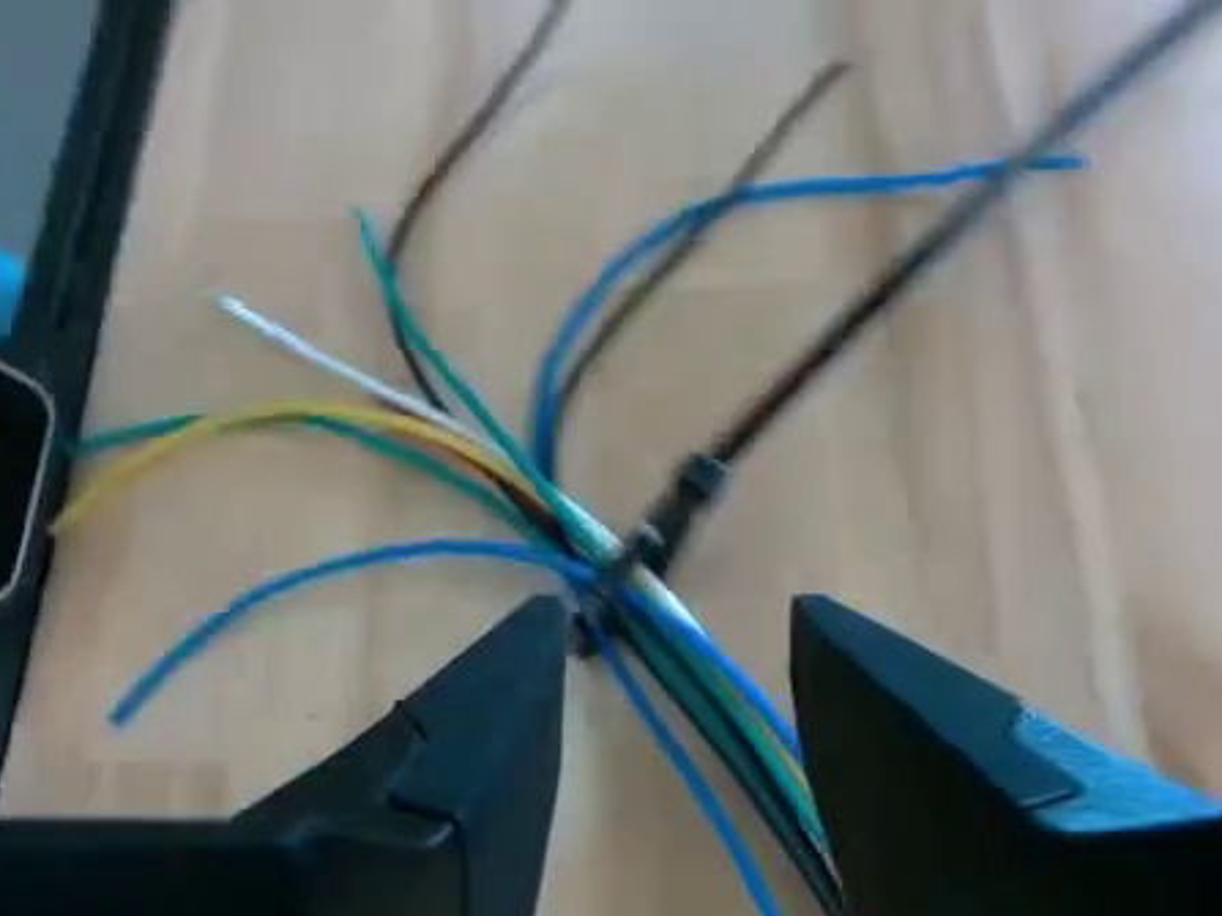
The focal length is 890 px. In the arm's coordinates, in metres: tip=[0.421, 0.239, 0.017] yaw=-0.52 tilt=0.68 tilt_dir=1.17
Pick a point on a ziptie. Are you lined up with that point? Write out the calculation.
Ziptie: pixel (690, 499)
Spot straight below the gripper: (706, 682)
Gap right in the picture ~ -0.002 m
Gap up in the picture ~ 0.033 m
Picture right, in the arm's axes = (cos(yaw), sin(yaw)) = (cos(-0.52), sin(-0.52)) = (0.868, -0.497)
Picture up, in the arm's axes = (-sin(yaw), cos(yaw)) = (0.497, 0.868)
Move = gap right * picture right + gap up * picture up = -0.002 * (0.868, -0.497) + 0.033 * (0.497, 0.868) = (0.015, 0.030) m
New position = tip + move = (0.421, 0.239) + (0.015, 0.030) = (0.436, 0.269) m
Length of the move = sqrt(0.015**2 + 0.030**2) = 0.034 m
Lined up (within 0.02 m)? 0.034 >= 0.02, so no
